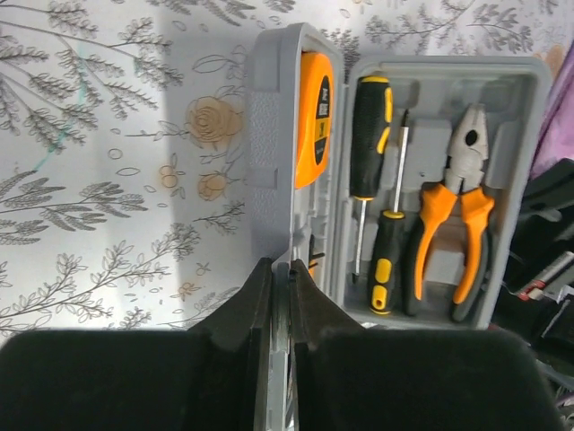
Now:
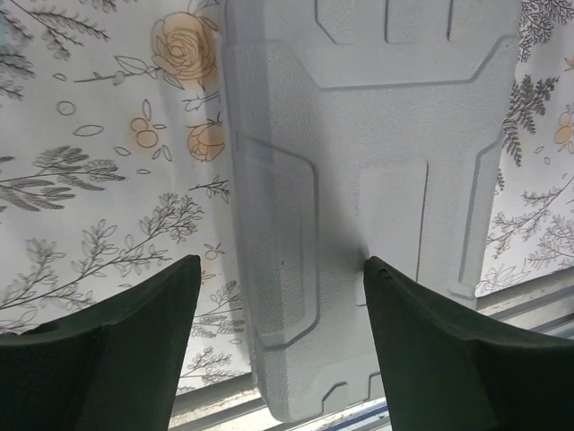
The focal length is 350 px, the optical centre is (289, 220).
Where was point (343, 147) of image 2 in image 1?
[317, 204]
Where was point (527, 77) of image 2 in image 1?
hidden
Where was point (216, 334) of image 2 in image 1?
hidden
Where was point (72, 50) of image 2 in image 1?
[129, 113]
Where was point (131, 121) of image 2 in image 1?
[161, 167]
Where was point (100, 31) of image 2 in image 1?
[153, 103]
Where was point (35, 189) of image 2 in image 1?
[75, 214]
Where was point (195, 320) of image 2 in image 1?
[179, 324]
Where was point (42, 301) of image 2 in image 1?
[58, 307]
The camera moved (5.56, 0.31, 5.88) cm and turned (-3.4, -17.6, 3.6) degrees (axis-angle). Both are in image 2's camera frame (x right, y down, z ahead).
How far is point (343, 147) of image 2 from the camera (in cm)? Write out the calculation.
Match in image 1: (317, 204)
Lens distortion: small
With the camera's turn undone = (317, 204) rotated by (3.4, 17.6, -3.6) degrees = (430, 175)
Shift in x = 430 − 343 = 87 px
Pixels from centre = 430 − 289 = 141 px
Depth = (focal length × move right − pixels from centre × move ahead) ÷ shift = (350 × 5.56 − 141 × 5.88) ÷ 87 = (1946 − 829.08) ÷ 87 = 1116.92 ÷ 87 = 12.8 cm
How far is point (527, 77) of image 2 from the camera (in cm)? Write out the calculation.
Match in image 1: hidden, so can't triangulate
Estimated depth ≈ 20.0 cm
